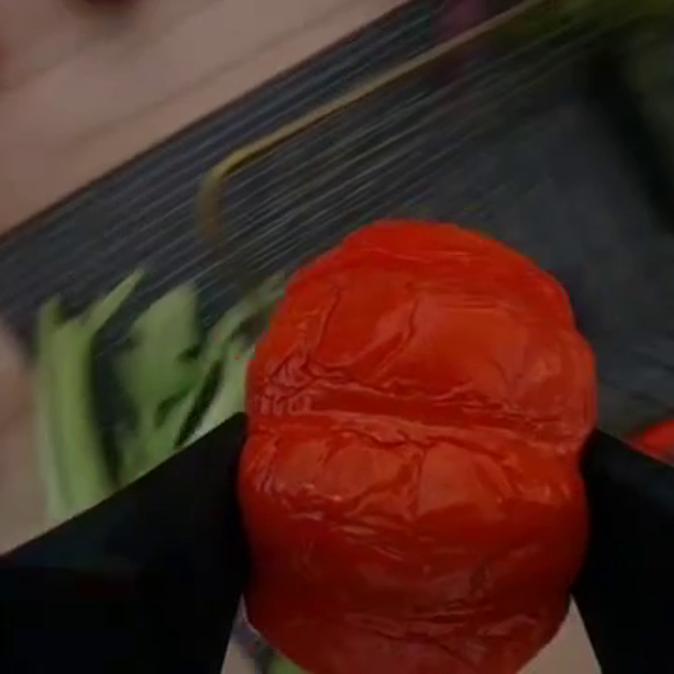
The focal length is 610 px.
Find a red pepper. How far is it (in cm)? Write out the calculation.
Location: (422, 367)
Edges: (249, 439), (578, 462)
Size in the image = sqrt((578 - 249)**2 + (462 - 439)**2) = 330 px
Real size ~ 4.6 cm
Depth = focal length * real size / size in the image = 610 * 4.6 / 330 = 8.5 cm
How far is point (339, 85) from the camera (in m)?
0.340
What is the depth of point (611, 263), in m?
0.388
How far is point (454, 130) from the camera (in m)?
0.358
